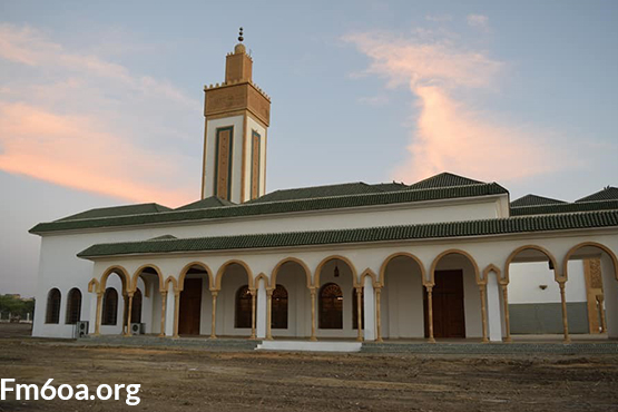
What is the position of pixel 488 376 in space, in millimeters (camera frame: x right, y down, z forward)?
(3607, 3441, 10741)

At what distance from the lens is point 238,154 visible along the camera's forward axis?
2934 cm

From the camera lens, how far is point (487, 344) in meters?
14.4

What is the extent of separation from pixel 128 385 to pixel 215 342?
7.70 meters

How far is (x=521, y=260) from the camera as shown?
17503 millimetres

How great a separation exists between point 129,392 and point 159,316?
13461 millimetres

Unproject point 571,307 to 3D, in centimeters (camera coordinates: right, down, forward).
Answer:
(1220, 473, 2487)

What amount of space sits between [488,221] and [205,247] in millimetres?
9585

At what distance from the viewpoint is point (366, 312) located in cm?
1663

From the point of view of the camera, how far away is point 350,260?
17.0 metres

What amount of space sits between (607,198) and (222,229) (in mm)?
15222

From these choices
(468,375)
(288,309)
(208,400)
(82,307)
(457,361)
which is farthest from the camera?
(82,307)

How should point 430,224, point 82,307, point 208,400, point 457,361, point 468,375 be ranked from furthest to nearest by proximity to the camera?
1. point 82,307
2. point 430,224
3. point 457,361
4. point 468,375
5. point 208,400

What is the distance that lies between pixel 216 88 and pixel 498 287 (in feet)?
69.6

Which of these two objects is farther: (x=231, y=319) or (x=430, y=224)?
(x=231, y=319)

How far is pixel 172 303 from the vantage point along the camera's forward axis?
759 inches

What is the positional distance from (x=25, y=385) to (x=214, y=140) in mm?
21581

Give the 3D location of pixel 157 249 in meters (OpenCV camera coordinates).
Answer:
(-5.64, 1.64, 19.69)

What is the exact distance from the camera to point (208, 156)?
2993 cm

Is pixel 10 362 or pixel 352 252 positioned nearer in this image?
pixel 10 362

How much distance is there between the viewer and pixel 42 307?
2460cm

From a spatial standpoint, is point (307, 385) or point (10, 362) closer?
point (307, 385)

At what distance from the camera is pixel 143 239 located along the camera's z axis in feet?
76.5
